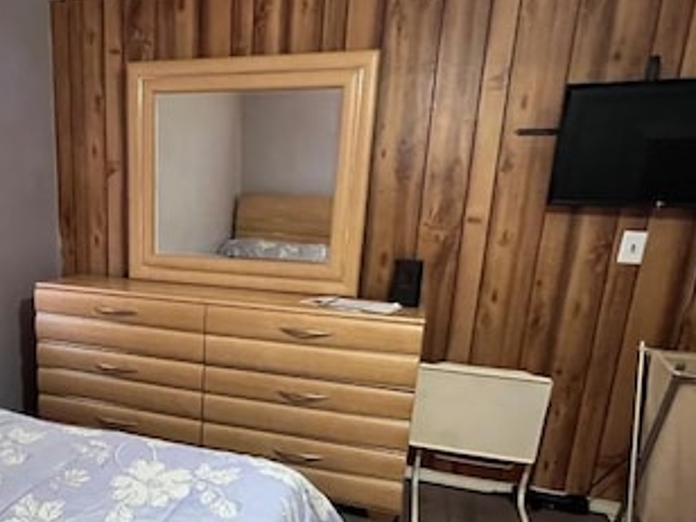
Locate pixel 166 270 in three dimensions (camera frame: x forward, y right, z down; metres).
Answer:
(2.78, -0.94, 0.05)

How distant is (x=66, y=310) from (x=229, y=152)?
42.1 inches

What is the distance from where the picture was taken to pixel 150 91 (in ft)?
9.03

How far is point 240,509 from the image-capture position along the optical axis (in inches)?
45.6

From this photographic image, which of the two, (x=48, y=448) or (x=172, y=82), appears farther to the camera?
(x=172, y=82)

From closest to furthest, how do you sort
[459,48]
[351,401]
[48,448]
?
[48,448] → [351,401] → [459,48]

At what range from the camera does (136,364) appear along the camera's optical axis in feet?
7.77

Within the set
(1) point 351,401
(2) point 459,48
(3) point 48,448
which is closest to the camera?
(3) point 48,448

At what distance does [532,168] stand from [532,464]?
4.12 ft

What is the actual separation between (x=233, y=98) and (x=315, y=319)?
1158 mm

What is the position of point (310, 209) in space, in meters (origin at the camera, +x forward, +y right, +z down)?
(2.70, -0.20, -0.22)

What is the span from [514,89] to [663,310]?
1.08m

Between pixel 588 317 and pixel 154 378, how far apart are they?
6.15ft

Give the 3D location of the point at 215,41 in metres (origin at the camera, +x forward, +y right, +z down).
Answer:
(2.77, -0.66, -1.01)

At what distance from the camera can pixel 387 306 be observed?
2468mm

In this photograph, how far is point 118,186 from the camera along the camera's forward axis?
2.86 metres

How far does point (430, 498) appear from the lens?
8.78 feet

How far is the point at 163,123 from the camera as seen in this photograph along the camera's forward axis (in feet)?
9.13

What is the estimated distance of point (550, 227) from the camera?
2687 millimetres

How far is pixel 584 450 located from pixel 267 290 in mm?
1574

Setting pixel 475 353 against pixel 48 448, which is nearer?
pixel 48 448

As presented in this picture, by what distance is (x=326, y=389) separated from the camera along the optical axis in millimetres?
2268
